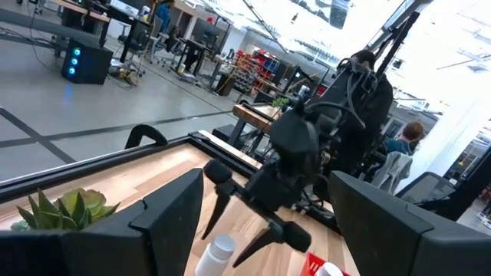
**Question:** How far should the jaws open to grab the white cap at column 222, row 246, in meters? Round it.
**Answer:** 0.03 meters.

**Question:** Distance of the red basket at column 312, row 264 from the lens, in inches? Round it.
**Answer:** 18 inches.

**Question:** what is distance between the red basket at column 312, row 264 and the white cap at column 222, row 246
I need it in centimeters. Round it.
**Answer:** 20 centimeters.

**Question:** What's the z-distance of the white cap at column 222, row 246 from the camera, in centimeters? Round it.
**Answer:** 35 centimeters.

